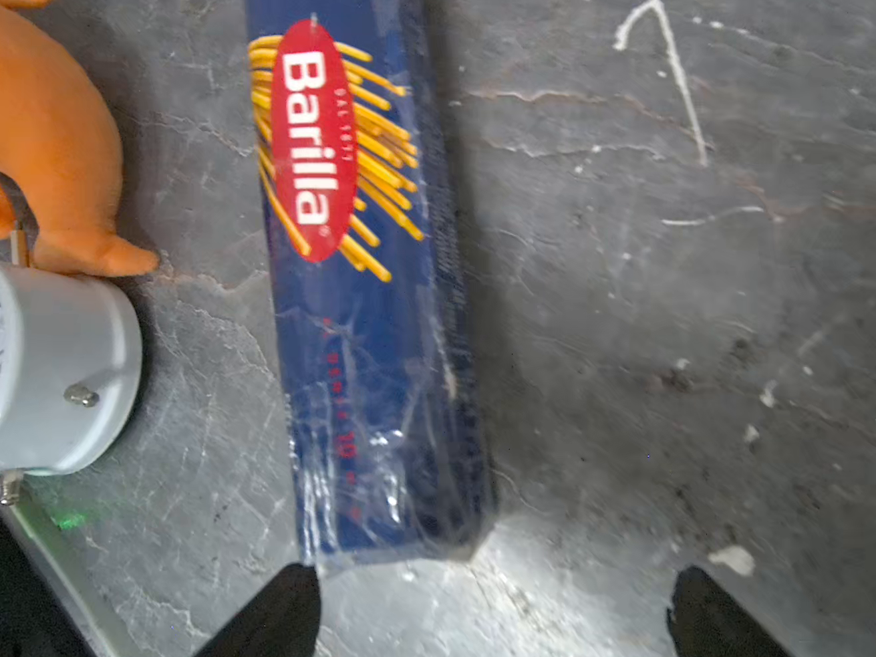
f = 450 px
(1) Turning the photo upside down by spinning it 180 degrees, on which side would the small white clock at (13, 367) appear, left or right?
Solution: Right.
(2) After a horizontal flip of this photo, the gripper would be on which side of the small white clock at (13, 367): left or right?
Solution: Left.
